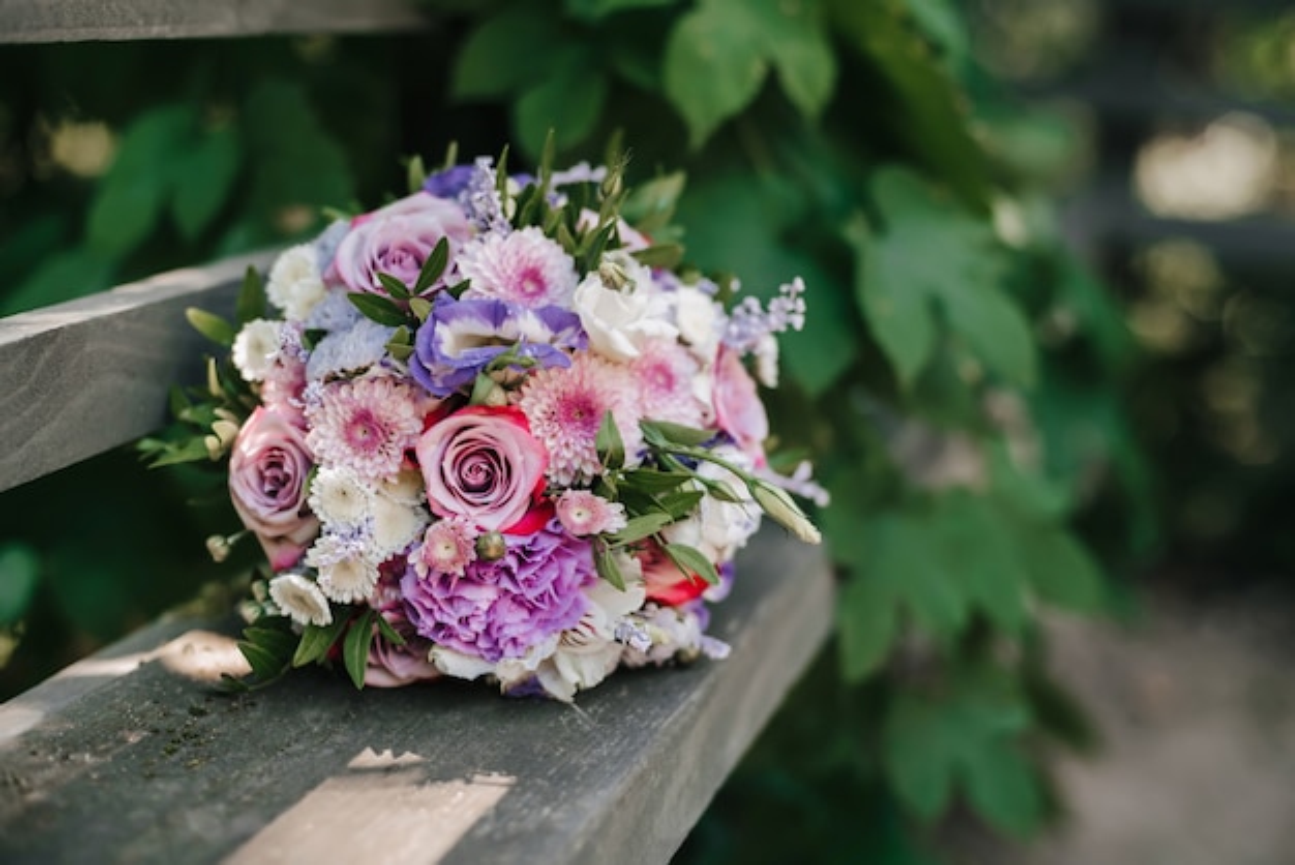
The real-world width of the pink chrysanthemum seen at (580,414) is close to 5.2 cm.
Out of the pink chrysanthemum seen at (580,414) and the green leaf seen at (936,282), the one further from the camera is the green leaf.
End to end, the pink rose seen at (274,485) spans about 6.4 cm.
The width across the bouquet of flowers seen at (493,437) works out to 24.0 cm.
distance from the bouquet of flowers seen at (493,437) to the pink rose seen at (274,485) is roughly 9.5 cm
